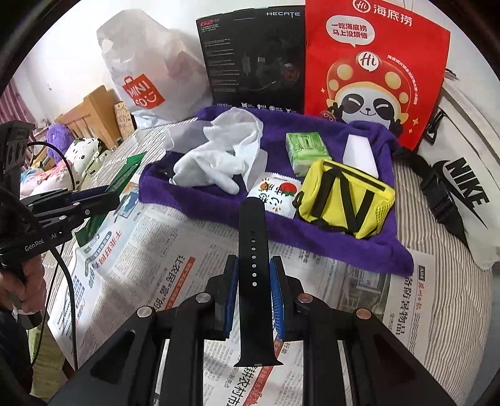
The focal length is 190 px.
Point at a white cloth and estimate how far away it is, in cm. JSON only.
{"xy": [237, 131], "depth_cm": 25.6}
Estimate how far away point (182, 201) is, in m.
0.236
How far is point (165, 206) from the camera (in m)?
0.263
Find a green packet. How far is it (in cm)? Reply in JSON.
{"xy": [120, 181], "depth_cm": 16.1}
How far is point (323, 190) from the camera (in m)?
0.195
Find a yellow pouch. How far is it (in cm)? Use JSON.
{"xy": [339, 198], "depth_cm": 19.4}
